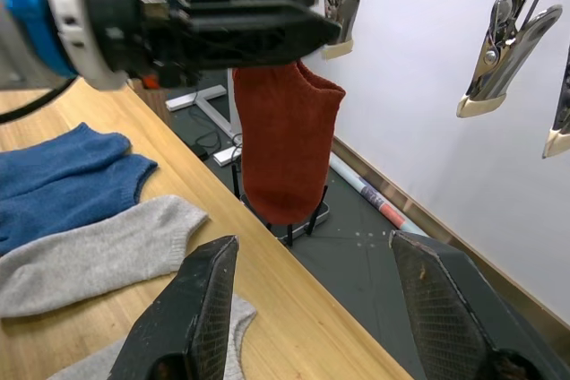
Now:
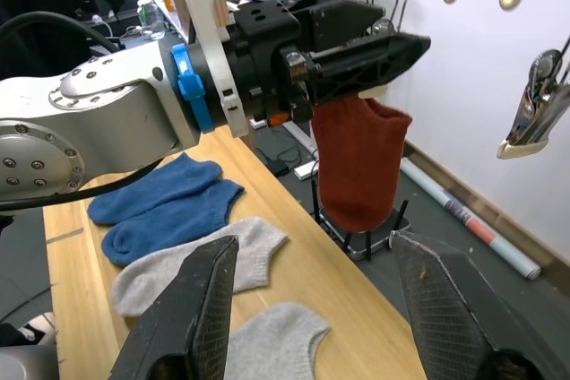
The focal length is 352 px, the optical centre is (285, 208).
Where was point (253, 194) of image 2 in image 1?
[168, 170]
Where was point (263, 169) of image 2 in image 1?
[180, 145]
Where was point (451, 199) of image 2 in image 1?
[366, 185]
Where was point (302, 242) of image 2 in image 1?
[225, 222]
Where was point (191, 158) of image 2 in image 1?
[92, 129]
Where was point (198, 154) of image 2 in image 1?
[100, 125]
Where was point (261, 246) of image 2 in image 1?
[177, 226]
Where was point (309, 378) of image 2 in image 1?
[235, 368]
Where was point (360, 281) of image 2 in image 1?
[288, 261]
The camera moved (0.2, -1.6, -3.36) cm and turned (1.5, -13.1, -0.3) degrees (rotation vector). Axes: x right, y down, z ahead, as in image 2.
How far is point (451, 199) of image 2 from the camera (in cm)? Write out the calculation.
Match in image 1: (366, 185)
Lens distortion: small
Without the rotation = (366, 185) rotated by (-1.5, 13.1, 0.3) degrees = (457, 193)
Shift in x = 457 - 451 = 6 px, too small to triangulate
Depth by eye ≈ 121.2 cm
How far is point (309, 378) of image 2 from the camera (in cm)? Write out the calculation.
Match in image 1: (235, 368)
Lens distortion: small
Without the rotation = (235, 368) rotated by (-1.5, 13.1, 0.3) degrees = (315, 378)
Shift in x = 315 - 309 = 6 px, too small to triangulate
Depth by eye ≈ 31.0 cm
